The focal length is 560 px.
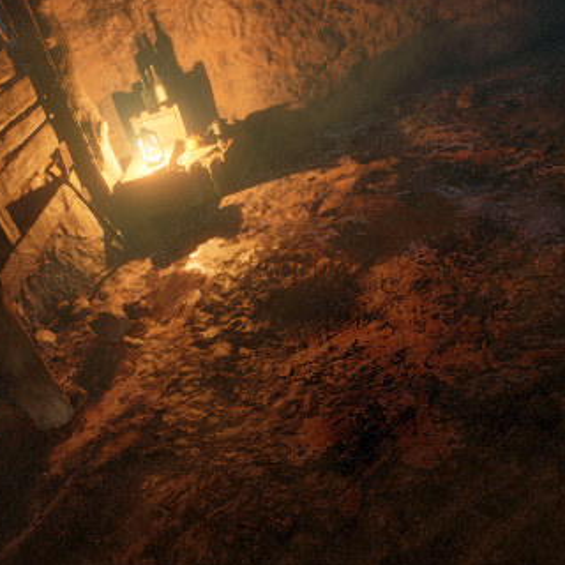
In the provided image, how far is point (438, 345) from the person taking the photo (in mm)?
3947

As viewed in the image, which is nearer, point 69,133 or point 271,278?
point 271,278

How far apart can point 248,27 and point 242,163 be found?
5.68ft

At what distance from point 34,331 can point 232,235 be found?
2166 mm

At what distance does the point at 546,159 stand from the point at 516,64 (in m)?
2.87

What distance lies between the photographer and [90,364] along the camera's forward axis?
15.4 ft

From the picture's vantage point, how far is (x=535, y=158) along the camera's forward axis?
5.80 m

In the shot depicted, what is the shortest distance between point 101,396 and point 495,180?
13.4 feet

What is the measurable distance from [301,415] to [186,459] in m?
0.78

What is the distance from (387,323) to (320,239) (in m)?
1.22

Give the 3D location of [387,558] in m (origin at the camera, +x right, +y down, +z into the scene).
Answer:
(0.48, 1.30, 2.67)

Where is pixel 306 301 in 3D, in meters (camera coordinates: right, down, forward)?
(0.16, 0.16, 4.66)

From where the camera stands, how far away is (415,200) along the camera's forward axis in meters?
5.42

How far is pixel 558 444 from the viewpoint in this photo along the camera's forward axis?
9.52ft

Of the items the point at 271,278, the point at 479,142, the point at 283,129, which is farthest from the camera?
the point at 283,129

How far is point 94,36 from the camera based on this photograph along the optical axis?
24.3 ft

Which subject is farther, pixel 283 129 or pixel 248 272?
pixel 283 129

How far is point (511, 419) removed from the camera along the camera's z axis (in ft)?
10.3

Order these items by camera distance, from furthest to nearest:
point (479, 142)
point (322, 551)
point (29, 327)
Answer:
1. point (479, 142)
2. point (29, 327)
3. point (322, 551)

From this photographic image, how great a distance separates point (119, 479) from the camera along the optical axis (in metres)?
3.35

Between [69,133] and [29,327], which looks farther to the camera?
[69,133]

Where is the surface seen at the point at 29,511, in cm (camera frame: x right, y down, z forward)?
(-166, 150, 342)

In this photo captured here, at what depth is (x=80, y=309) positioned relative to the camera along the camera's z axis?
5308 mm
